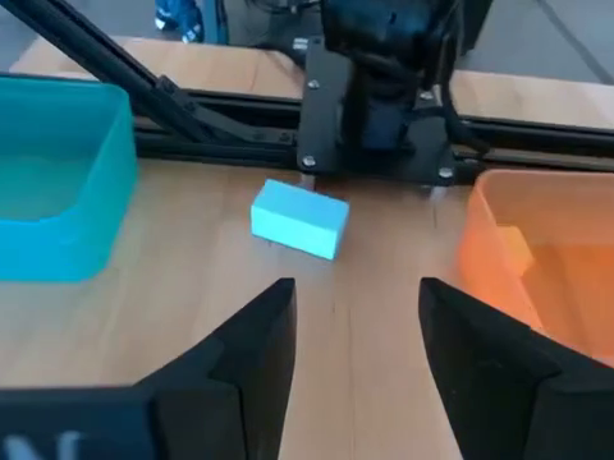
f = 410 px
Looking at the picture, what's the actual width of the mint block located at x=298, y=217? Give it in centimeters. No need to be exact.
4 cm

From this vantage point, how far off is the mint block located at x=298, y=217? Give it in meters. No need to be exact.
0.28 m

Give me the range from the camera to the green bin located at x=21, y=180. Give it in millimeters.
310 mm

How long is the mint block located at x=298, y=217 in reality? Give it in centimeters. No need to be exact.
7 cm

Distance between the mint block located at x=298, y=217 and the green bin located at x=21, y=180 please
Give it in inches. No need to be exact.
9 in

